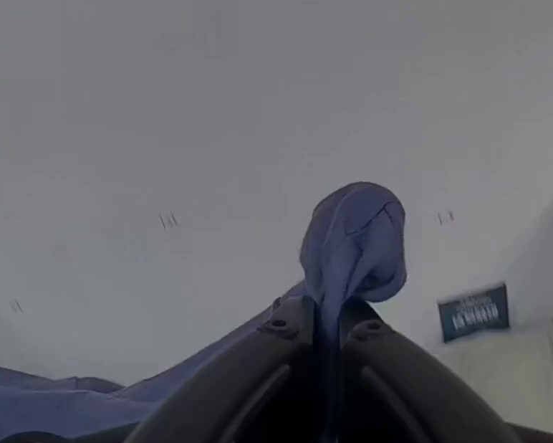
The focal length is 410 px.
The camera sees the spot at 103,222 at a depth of 36.3in.
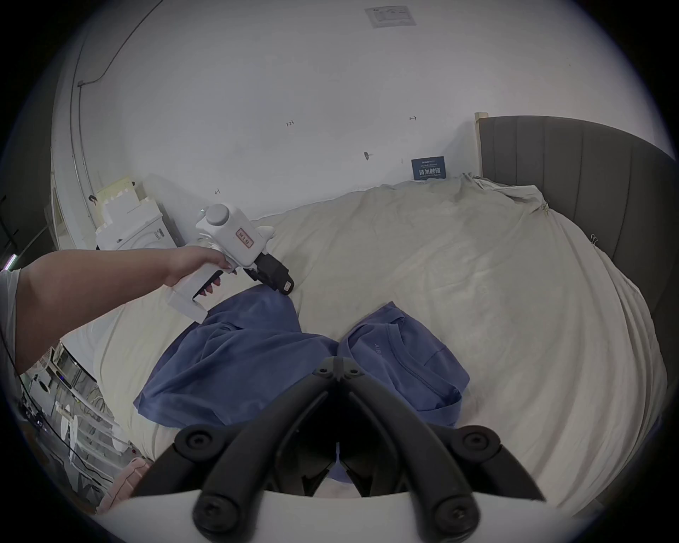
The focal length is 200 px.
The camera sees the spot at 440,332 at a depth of 9.7in.
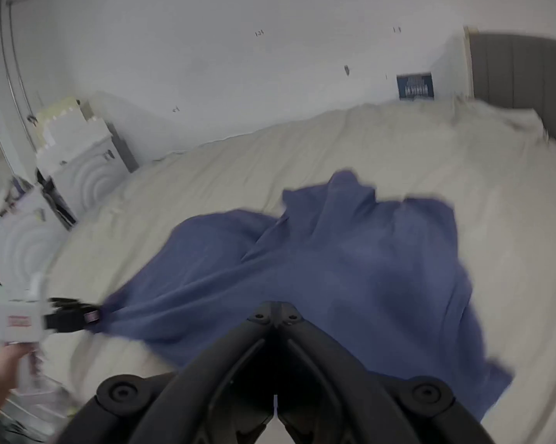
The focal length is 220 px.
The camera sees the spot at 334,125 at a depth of 27.6in.
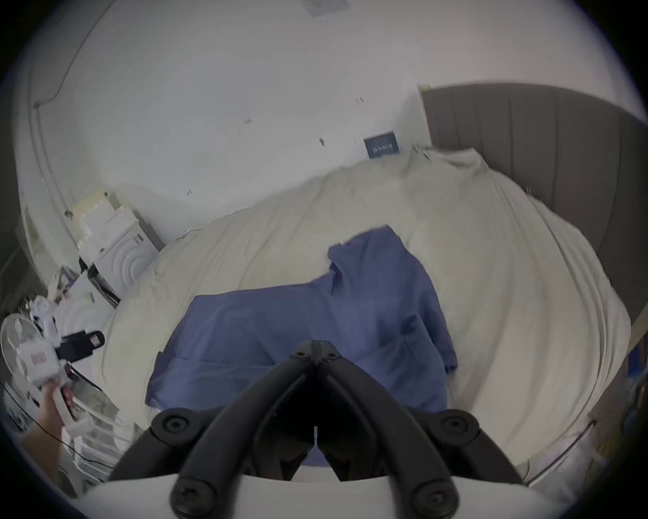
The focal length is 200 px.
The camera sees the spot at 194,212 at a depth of 49.8in.
